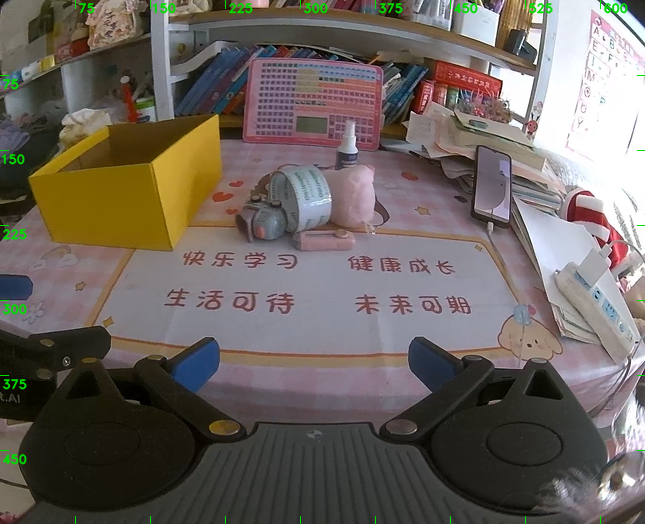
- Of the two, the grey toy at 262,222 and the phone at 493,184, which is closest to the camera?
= grey toy
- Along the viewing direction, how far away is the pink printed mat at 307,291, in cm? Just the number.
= 31.4
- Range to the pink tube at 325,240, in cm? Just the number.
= 35.9
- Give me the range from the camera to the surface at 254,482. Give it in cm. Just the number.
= 4.1
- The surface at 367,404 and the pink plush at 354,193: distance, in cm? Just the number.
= 24.3
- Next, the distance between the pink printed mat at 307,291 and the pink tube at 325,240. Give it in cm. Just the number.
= 7.6
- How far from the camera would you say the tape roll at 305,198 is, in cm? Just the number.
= 33.4
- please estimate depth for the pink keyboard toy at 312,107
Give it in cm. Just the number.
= 62.0
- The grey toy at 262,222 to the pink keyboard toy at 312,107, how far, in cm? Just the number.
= 42.1
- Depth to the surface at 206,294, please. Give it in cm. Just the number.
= 30.0
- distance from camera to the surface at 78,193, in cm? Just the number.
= 28.0
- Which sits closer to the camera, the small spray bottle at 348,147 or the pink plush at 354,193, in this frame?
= pink plush
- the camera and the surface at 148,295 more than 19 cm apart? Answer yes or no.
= yes
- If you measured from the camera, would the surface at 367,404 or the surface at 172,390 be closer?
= surface at 172,390
